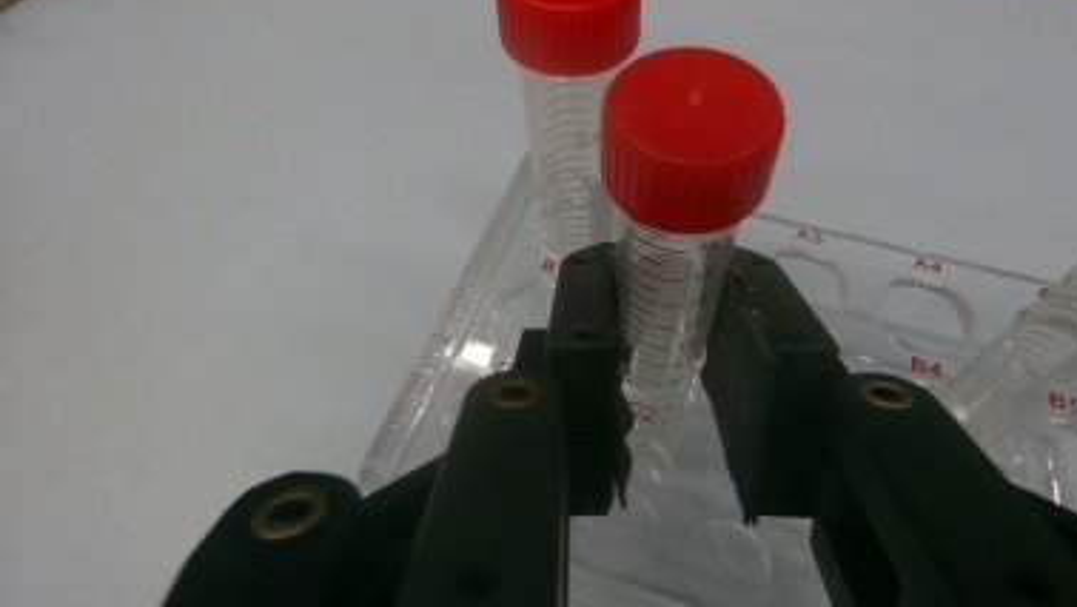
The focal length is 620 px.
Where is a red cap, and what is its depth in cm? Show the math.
Pixel: (693, 109)
Opposite edges: (692, 49), (692, 232)
Apparent size = 232 - 49 = 183 px
Actual size: about 1.8 cm
Depth = focal length * actual size / apparent size = 620 * 1.8 / 183 = 6.1 cm
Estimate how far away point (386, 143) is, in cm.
24.3
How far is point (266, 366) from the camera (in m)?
0.189
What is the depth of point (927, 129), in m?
0.249
